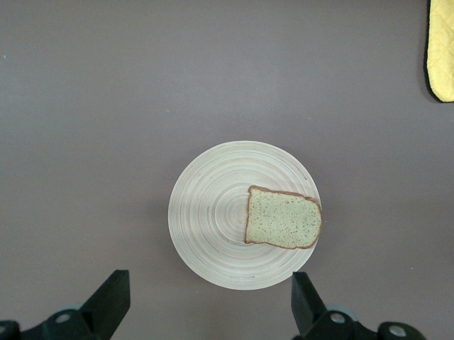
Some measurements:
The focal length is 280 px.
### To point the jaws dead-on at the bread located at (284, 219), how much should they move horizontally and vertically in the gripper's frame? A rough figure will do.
Shift 0.12m right and 0.06m down.

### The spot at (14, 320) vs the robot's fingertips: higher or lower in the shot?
In the shot, the spot at (14, 320) appears lower than the robot's fingertips.

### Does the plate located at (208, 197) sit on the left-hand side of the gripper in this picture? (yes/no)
Yes.

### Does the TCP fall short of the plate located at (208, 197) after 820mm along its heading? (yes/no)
No.

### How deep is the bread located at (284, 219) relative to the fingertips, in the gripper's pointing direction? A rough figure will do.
Estimated 0.35m.

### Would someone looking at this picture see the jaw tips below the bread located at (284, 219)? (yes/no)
Yes.

